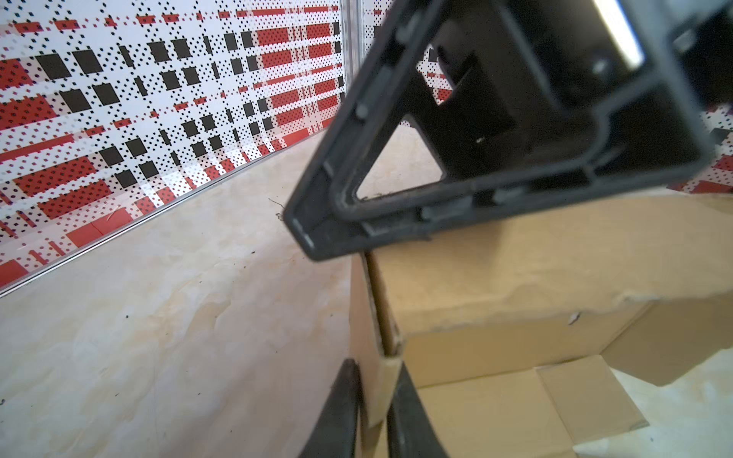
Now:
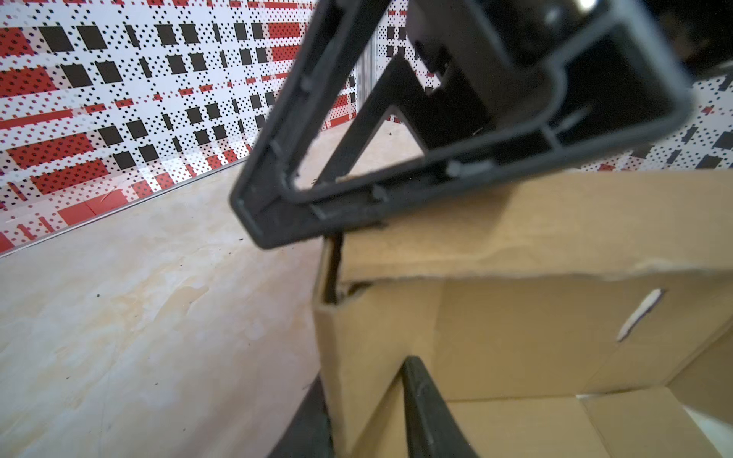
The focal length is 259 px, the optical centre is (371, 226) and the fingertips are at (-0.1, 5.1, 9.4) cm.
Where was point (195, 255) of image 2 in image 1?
[212, 270]
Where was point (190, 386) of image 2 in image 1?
[230, 394]
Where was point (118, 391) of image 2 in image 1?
[165, 403]
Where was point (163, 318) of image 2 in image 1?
[193, 334]
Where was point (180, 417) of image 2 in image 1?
[224, 421]
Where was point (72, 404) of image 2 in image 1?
[126, 418]
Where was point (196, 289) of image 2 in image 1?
[219, 303]
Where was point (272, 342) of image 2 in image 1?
[297, 347]
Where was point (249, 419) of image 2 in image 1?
[284, 419]
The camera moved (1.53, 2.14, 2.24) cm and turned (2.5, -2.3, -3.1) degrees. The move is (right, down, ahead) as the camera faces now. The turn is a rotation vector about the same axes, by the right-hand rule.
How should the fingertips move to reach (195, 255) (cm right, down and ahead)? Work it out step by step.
Same point in image 1: (212, 270)
Lens distortion: small
With the camera's turn undone = (212, 270) rotated by (-2.5, 2.3, 3.1) degrees = (222, 272)
Shift in x = 222 - 195 = 27 px
Pixels from centre = 222 - 371 = -149 px
Depth = (focal length * move right - pixels from centre * move ahead) / shift = (259 * 1.53 - (-149) * 2.24) / 27 = (396.27 - (-333.76)) / 27 = 730.03 / 27 = 27.0 cm
Right of the camera ~ -18.5 cm
Down from the camera ~ 2.8 cm
From the fingertips = (right, down, depth) - fingertips = (-18.5, 2.8, 27.0) - (-0.1, 5.1, 9.4) = (-18.4, -2.3, 17.6) cm
Between the fingers? no
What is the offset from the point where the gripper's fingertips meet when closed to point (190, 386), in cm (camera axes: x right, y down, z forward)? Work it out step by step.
Same point in image 1: (230, 394)
Lens distortion: small
With the camera's turn undone = (230, 394) rotated by (-2.5, 2.3, 3.1) degrees = (230, 399)
Shift in x = 230 - 190 = 40 px
Pixels from centre = 230 - 371 = -141 px
Depth = (focal length * move right - pixels from centre * move ahead) / shift = (259 * 1.53 - (-141) * 2.24) / 40 = (396.27 - (-315.84)) / 40 = 712.11 / 40 = 17.8 cm
Right of the camera ~ -12.5 cm
Down from the camera ~ 10.4 cm
From the fingertips = (right, down, depth) - fingertips = (-12.5, 10.4, 17.8) - (-0.1, 5.1, 9.4) = (-12.4, 5.3, 8.4) cm
Between the fingers? no
